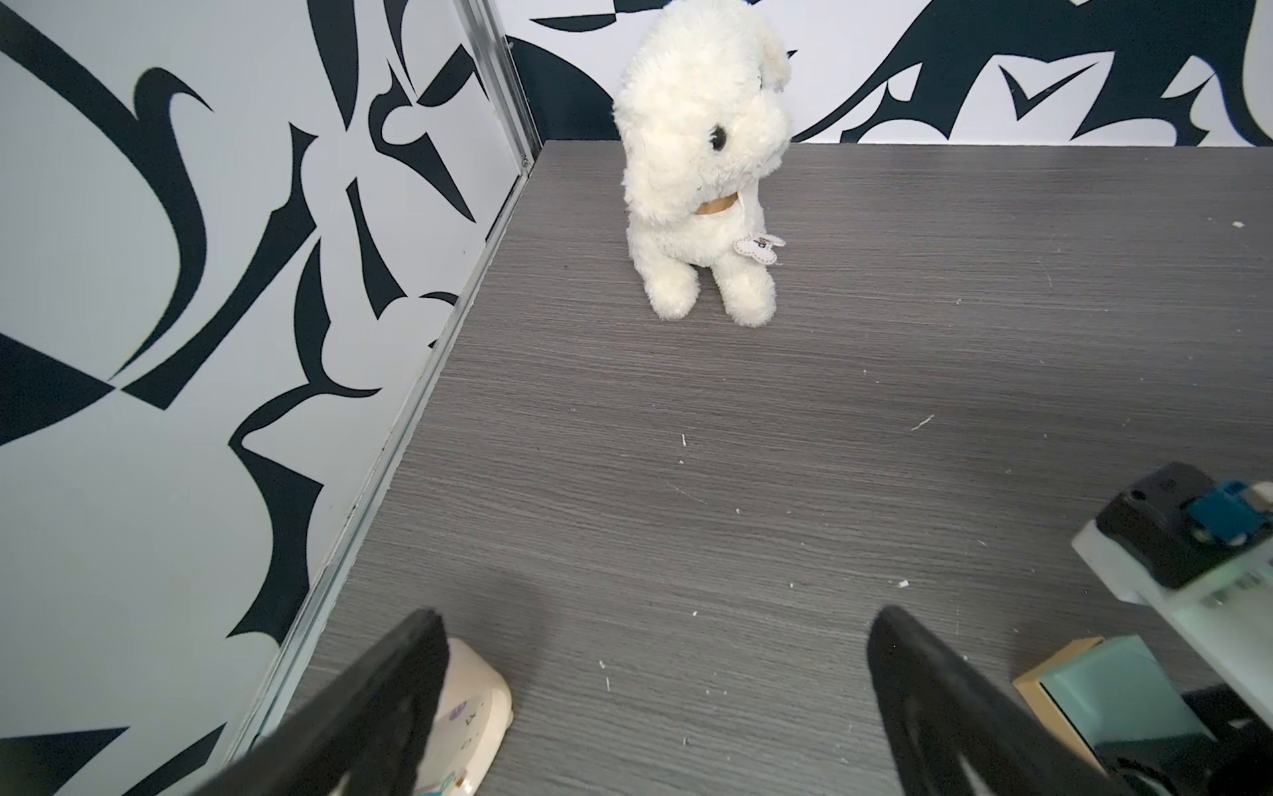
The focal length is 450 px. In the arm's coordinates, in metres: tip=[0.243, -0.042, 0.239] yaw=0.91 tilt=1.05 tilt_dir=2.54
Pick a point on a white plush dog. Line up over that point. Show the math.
White plush dog: pixel (700, 114)
Where the gripper would land: (686, 672)
Gap right in the image ~ 0.027 m
Gap up in the image ~ 0.259 m
Image right, in the arm's axes = (cos(yaw), sin(yaw)) = (cos(0.91), sin(0.91)) = (0.614, 0.790)
Image up, in the arm's axes = (-sin(yaw), cos(yaw)) = (-0.790, 0.614)
Move = gap right * image right + gap up * image up = 0.027 * (0.614, 0.790) + 0.259 * (-0.790, 0.614) = (-0.188, 0.180) m
Target = tip + move = (0.243, -0.042) + (-0.188, 0.180) = (0.055, 0.138) m
Length of the move = sqrt((-0.188)**2 + 0.180**2) = 0.260 m
Already lined up (within 0.02 m)? 0.260 >= 0.02, so no
